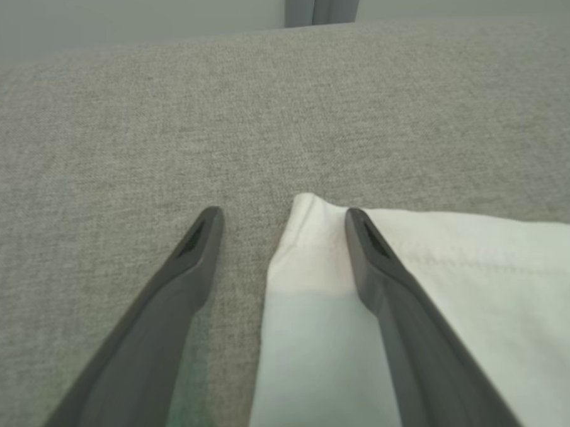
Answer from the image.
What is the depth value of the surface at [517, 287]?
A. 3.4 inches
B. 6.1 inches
A.
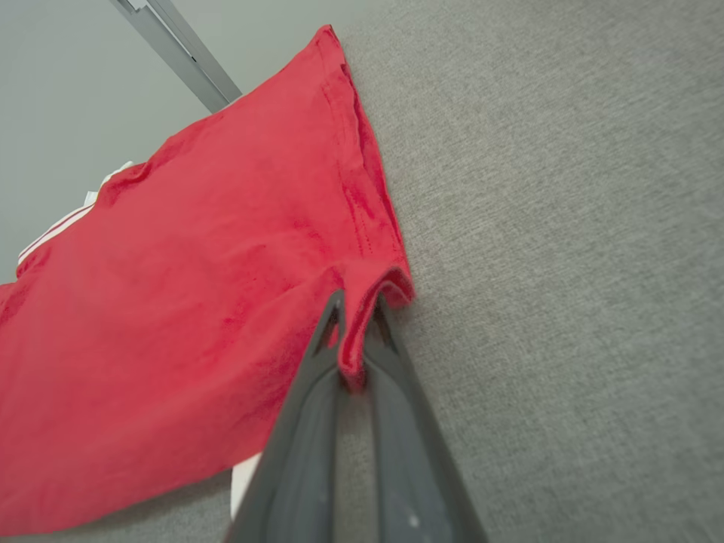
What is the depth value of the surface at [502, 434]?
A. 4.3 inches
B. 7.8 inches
A.
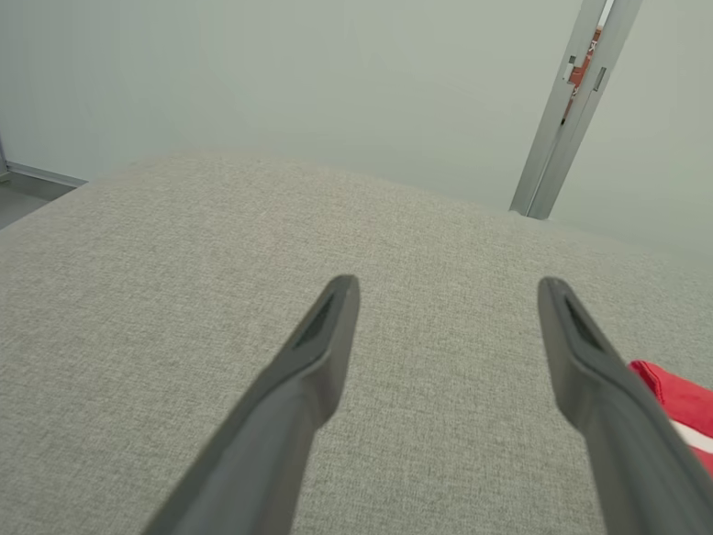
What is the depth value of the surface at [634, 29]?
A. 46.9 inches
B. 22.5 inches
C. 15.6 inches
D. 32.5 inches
B.
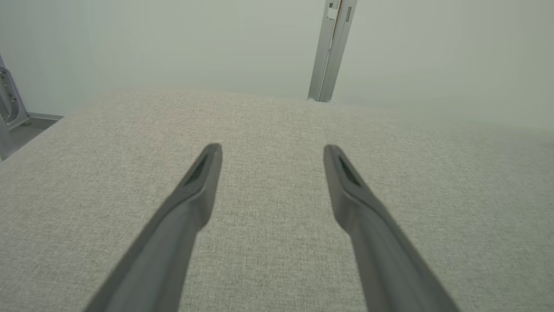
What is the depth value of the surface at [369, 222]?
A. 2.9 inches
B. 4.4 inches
A.
